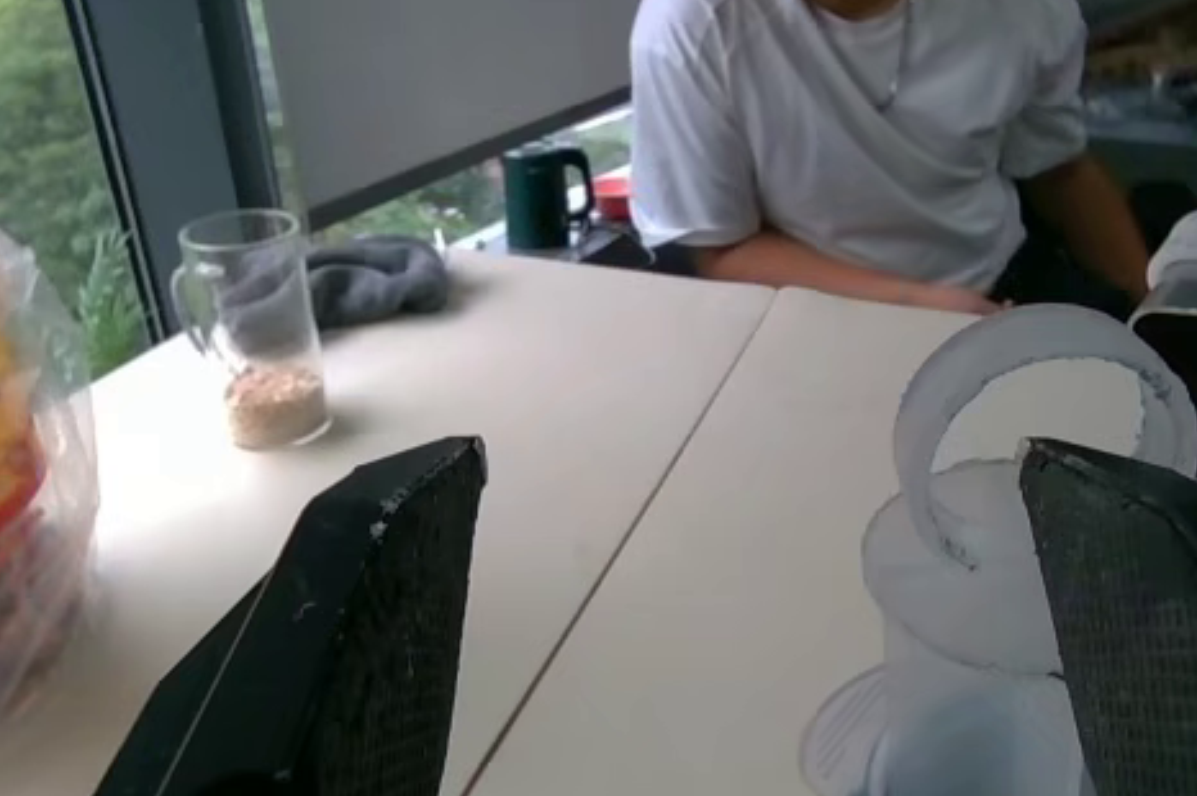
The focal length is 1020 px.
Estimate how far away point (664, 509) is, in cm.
52.0
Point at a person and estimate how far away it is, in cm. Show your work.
Location: (874, 57)
Edges: (638, 8), (1082, 61)
Apparent span = √((1082 - 638)² + (61 - 8)²) = 447 px
Physical span ≈ 45.0 cm
Depth = focal length · physical span / apparent span = 1020 · 45.0 / 447 = 102.7 cm
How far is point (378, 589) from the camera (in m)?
0.072
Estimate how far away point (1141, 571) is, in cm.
7.9
